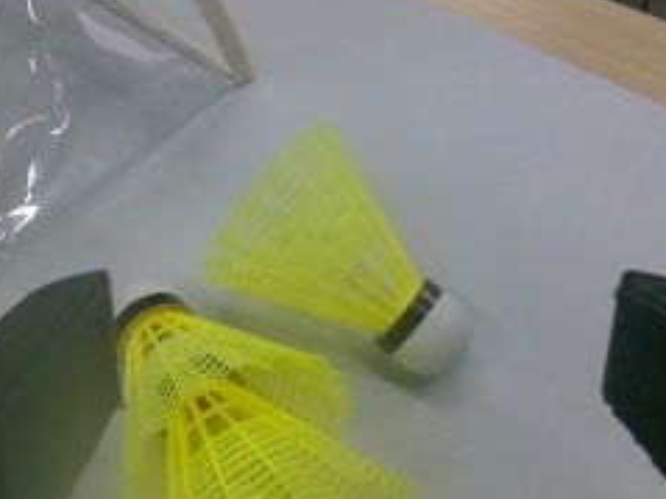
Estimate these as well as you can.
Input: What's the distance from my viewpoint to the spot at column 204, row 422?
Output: about 13.8 cm
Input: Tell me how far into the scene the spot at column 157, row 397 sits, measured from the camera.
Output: about 14.7 cm
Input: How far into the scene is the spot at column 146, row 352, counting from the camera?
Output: about 16.3 cm
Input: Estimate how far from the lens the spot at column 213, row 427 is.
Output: about 13.7 cm
